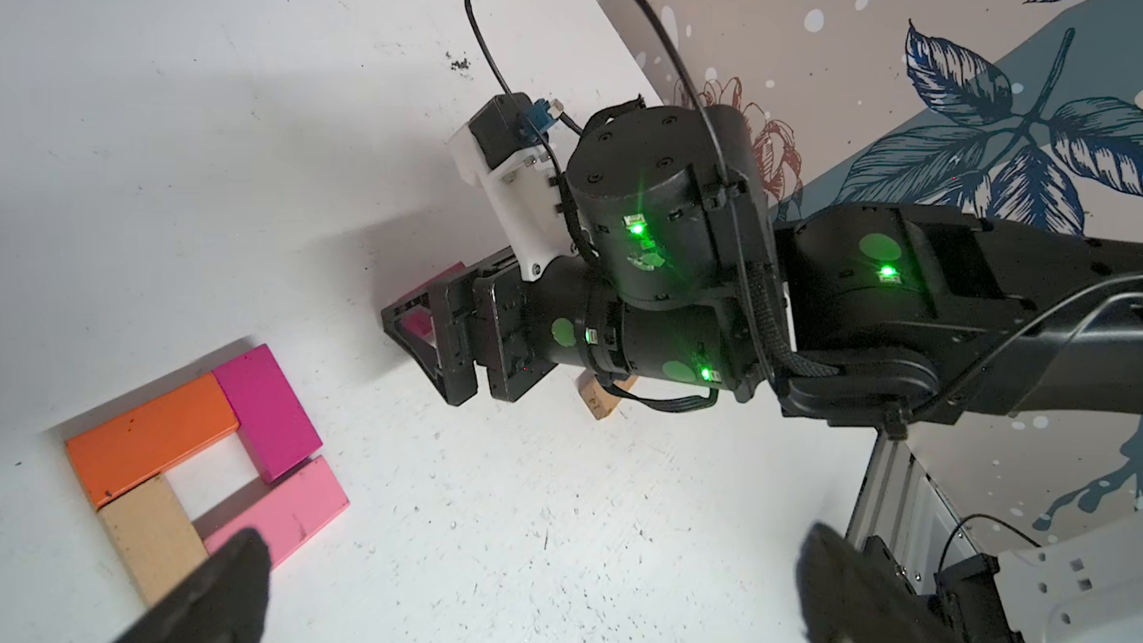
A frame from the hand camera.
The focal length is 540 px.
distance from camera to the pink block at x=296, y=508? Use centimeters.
26.2 centimetres.
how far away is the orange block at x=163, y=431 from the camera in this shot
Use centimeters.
24.5 centimetres.
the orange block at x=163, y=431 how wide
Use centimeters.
2.9 centimetres.
